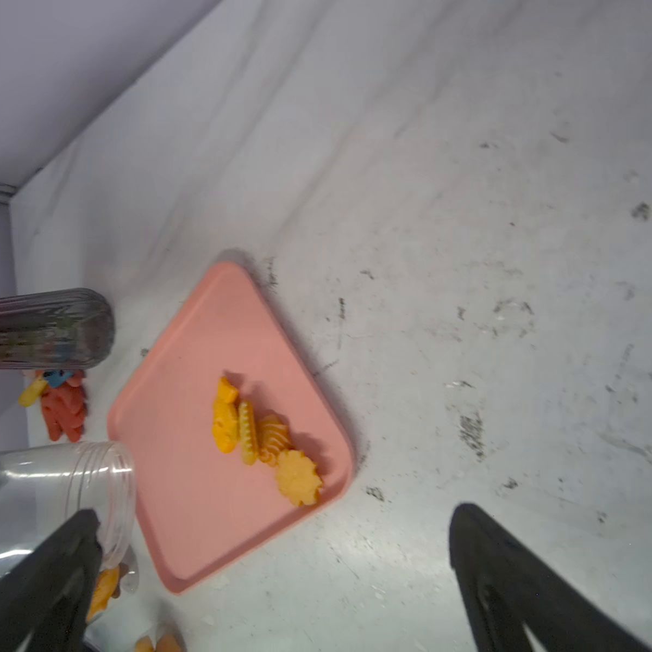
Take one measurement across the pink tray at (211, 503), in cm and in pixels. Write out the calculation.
Real size ≈ 22.4 cm
Edge pixels: (155, 344), (272, 537)
Size in the image = sqrt((272 - 155)^2 + (537 - 344)^2) = 226 px
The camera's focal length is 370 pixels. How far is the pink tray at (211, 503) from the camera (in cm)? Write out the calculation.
Distance = focal length * real size / size in the image = 370 * 22.4 / 226 = 36.7 cm
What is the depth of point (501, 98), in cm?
22.0
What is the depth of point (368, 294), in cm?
27.4
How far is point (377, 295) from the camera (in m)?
0.27
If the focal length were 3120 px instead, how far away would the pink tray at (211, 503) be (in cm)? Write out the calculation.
Distance = focal length * real size / size in the image = 3120 * 22.4 / 226 = 309.2 cm
